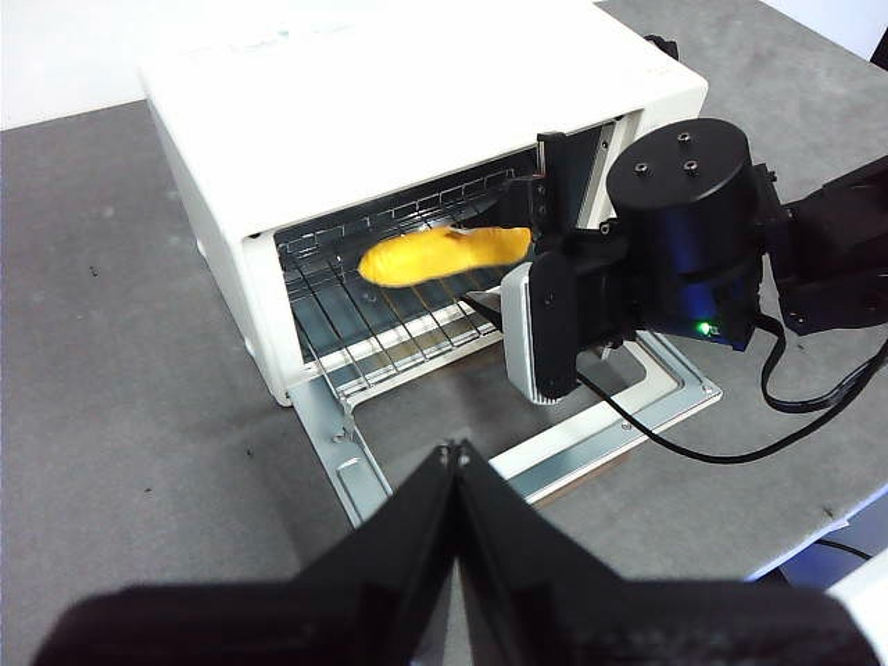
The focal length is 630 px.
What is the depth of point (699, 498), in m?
0.47
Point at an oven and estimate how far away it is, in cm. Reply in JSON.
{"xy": [415, 83], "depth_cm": 42.7}
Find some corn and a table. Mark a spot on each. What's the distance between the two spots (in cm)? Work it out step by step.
Corn: pixel (444, 255), depth: about 45.4 cm
Table: pixel (125, 416), depth: about 49.1 cm
Difference in the image plane: about 27.6 cm
Depth difference = 49.1 - 45.4 = 3.7 cm
Straight-line distance = sqrt(difference in the image plane^2 + depth difference^2) = sqrt(27.6^2 + 3.7^2) = 27.8 cm
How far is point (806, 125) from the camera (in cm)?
77.9
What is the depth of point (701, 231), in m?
0.28
